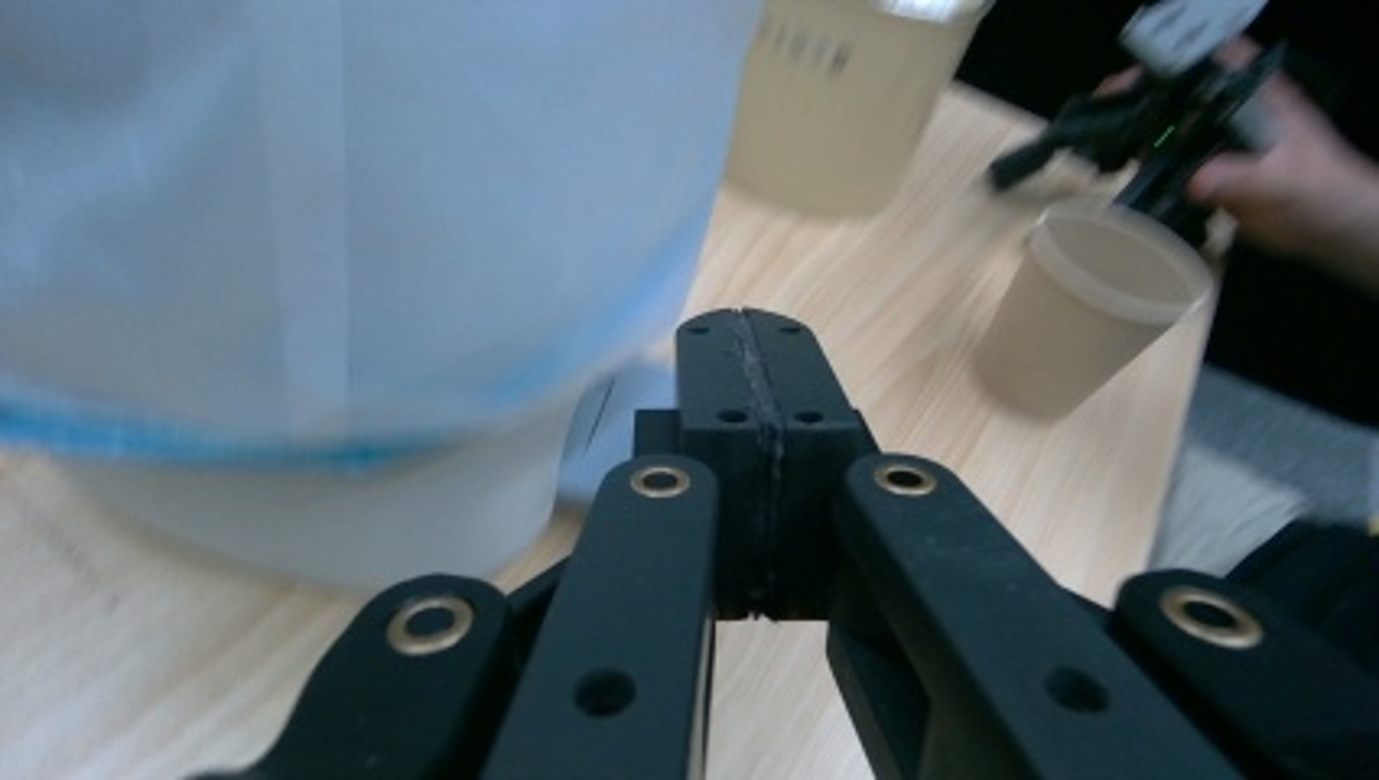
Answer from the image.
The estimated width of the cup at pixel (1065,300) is 6.8 centimetres.
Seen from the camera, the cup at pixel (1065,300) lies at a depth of 29.7 centimetres.
